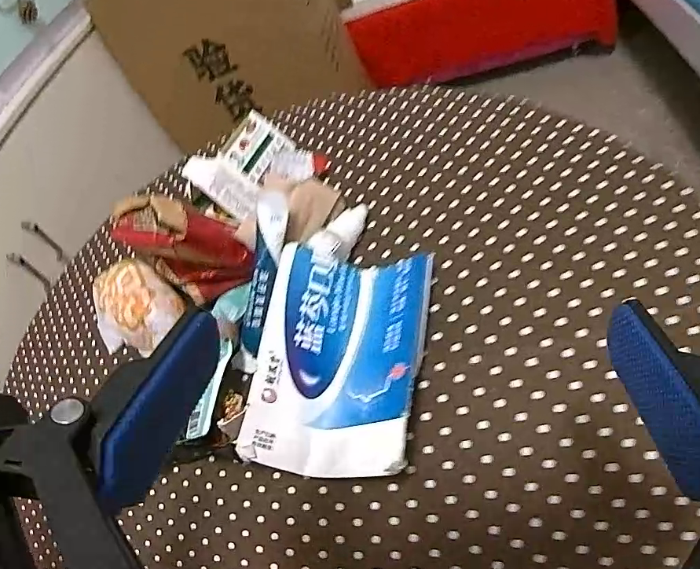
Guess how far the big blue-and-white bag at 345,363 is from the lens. 9.4 inches.
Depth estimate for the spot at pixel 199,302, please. 11.2 inches.
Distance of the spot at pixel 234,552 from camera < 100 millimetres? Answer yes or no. No.
